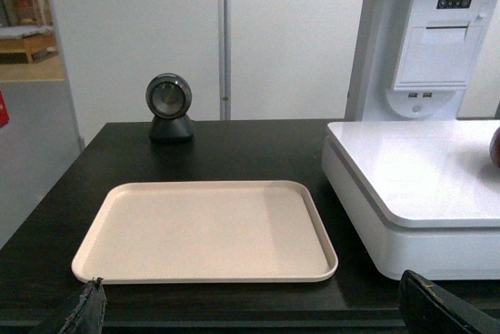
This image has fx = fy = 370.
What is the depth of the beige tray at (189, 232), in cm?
46.8
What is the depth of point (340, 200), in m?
0.50
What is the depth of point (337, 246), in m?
0.44
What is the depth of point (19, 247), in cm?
45.8
